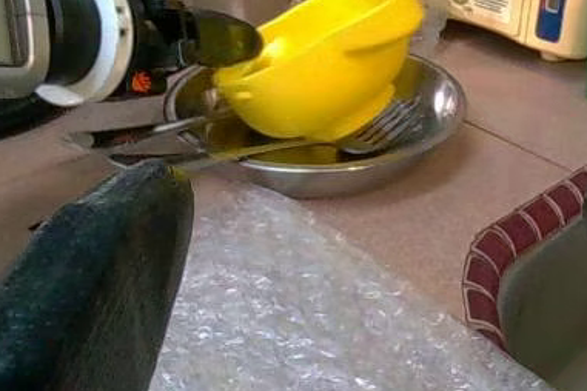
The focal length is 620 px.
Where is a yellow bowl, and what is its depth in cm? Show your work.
Location: (333, 57)
Edges: (241, 117), (422, 12)
Span in the image = √((422 − 241)² + (117 − 12)²) = 209 px
Physical span ≈ 10.4 cm
Depth = focal length × physical span / span in the image = 620 × 10.4 / 209 = 30.9 cm
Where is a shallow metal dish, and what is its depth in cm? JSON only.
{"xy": [308, 173], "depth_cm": 28.3}
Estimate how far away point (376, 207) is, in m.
0.29
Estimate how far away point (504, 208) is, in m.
0.29
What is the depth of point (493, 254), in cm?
26.9
